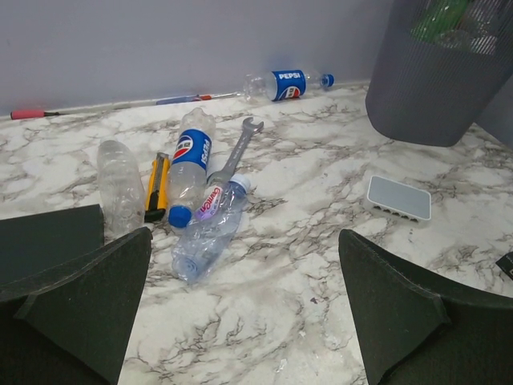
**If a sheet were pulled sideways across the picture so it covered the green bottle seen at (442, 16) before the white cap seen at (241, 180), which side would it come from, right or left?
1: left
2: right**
2

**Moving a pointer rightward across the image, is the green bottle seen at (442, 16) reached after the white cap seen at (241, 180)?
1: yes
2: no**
1

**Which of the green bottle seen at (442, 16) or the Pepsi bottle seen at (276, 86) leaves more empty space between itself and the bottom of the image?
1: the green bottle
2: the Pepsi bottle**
1

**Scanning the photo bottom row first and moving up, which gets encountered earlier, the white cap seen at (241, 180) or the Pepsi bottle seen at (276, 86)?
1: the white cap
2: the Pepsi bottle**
1

